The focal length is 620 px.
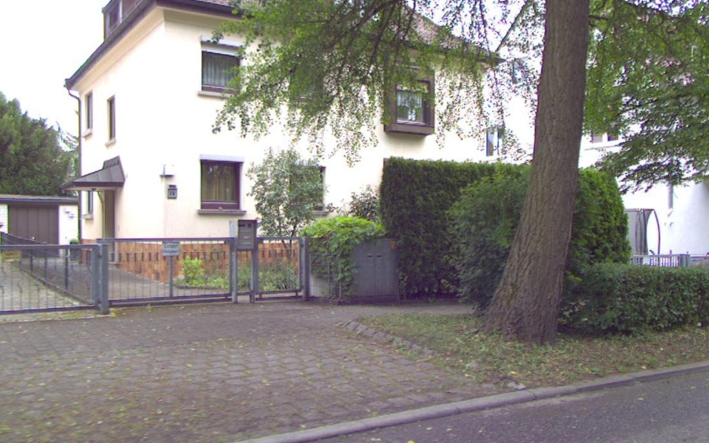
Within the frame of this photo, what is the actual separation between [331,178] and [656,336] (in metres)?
10.1

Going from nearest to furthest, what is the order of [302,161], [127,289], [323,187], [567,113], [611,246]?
[567,113] → [127,289] → [302,161] → [611,246] → [323,187]

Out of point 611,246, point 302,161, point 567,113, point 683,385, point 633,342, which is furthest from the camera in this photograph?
point 611,246

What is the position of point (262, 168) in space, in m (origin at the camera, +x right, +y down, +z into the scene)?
(-2.25, -1.24, 15.09)

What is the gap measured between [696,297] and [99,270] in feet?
29.7

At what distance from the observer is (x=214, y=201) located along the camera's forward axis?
50.7 feet

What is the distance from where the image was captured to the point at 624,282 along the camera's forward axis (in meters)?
8.51

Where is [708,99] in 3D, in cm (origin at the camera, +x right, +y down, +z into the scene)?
(702, -235, 1371)

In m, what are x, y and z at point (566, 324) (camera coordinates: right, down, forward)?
(2.75, 1.32, 8.67)

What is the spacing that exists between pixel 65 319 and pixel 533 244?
6.22m

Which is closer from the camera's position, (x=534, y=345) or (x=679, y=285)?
(x=534, y=345)

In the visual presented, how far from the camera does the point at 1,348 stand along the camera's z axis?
253 inches

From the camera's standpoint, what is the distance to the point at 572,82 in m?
7.66

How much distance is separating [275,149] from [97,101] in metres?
7.17

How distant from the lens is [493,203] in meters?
8.88

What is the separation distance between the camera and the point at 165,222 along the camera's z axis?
48.0 feet

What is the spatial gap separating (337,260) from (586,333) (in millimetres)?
4703

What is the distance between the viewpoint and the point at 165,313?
902cm

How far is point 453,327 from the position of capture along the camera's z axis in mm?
7789

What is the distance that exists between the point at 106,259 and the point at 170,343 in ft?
11.2

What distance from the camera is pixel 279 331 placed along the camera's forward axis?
8.15m

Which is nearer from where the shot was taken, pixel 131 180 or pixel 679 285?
pixel 679 285

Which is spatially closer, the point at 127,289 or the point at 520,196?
the point at 520,196
